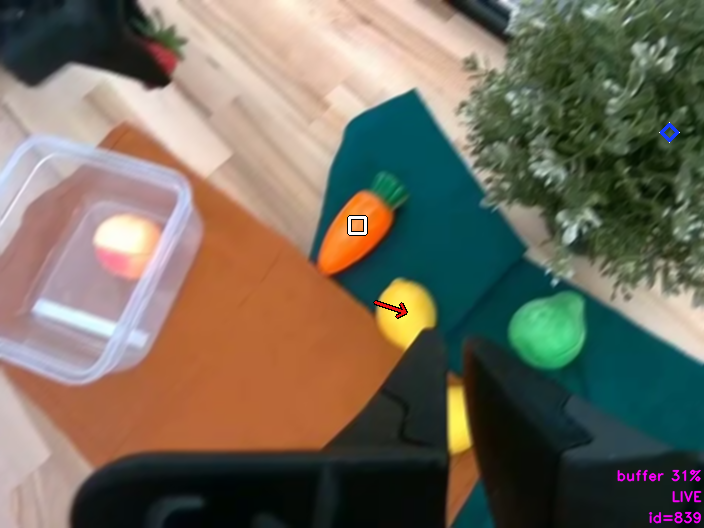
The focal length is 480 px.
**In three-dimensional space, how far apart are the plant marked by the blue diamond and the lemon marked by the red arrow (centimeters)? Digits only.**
19.9

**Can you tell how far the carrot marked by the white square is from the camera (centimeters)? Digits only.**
37.1

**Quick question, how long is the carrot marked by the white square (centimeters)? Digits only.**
9.2

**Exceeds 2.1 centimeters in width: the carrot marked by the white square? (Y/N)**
Y

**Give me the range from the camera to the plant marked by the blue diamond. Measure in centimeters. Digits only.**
20.7

